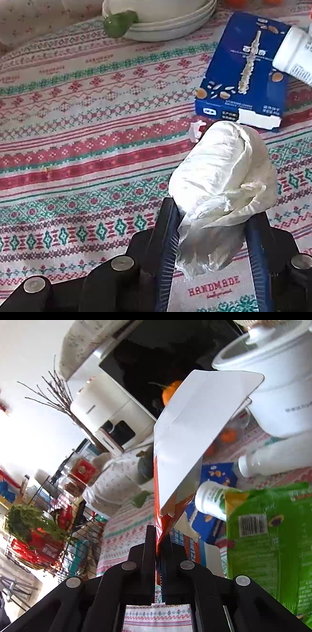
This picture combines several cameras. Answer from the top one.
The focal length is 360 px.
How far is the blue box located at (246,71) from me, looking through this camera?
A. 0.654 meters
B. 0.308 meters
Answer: B
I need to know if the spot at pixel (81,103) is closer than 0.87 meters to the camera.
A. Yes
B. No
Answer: A
